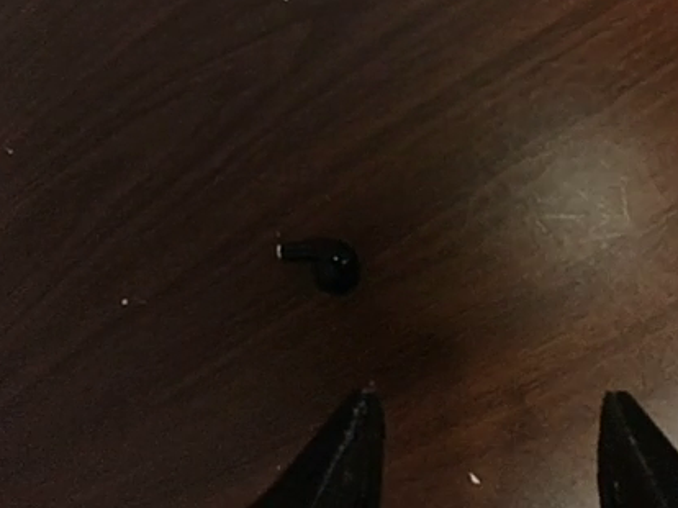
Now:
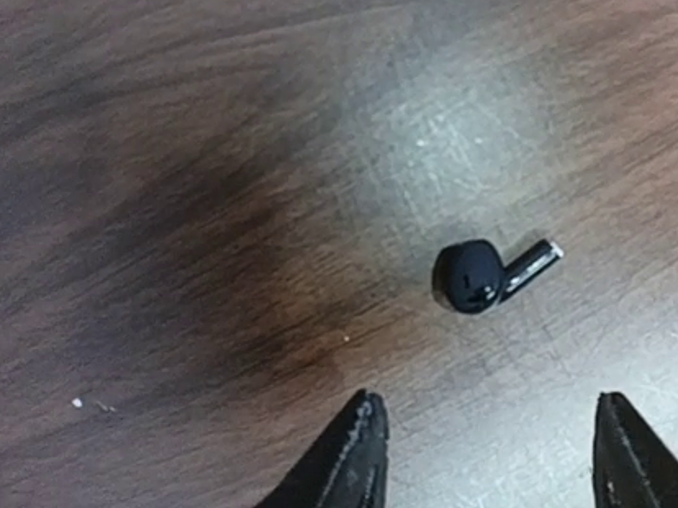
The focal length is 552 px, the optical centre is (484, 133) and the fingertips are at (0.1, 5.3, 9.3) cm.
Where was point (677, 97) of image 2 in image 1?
[508, 34]
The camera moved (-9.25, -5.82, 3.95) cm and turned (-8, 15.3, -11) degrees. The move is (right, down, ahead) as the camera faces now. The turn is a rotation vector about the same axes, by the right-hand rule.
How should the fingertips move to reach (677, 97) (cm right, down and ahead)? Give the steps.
Match in image 1: (508, 34)
Lens distortion: small
Corrected for the turn = (508, 34) rotated by (8, -15.3, 11) degrees = (385, -59)
Parallax in x = 385 − 677 = -292 px
Pixels from centre = 385 − 484 = -99 px
Depth = (focal length × move right − pixels from centre × move ahead) / parallax = (552 × (-9.25) − (-99) × 3.95) / (-292) = (-5106 − (-391.05)) / (-292) = -4714.95 / (-292) = 16.1 cm
Right of the camera ≈ 5.9 cm
Down from the camera ≈ -1.1 cm
From the fingertips = (right, down, depth) − fingertips = (5.9, -1.1, 16.1) − (0.1, 5.3, 9.3) = (5.8, -6.4, 6.8) cm
Between the fingers? no
